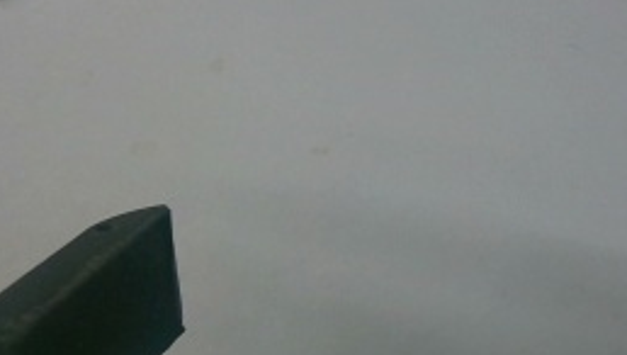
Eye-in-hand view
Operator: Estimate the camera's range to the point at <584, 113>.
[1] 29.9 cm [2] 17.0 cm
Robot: [2]
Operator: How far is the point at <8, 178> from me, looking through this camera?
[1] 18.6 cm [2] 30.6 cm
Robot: [1]
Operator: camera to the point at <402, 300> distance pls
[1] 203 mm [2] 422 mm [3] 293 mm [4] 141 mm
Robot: [4]
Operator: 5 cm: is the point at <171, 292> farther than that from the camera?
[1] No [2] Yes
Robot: [2]
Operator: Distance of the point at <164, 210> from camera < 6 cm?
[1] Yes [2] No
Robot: [2]
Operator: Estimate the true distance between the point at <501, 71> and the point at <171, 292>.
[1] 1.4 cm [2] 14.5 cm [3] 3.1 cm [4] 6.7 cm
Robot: [2]
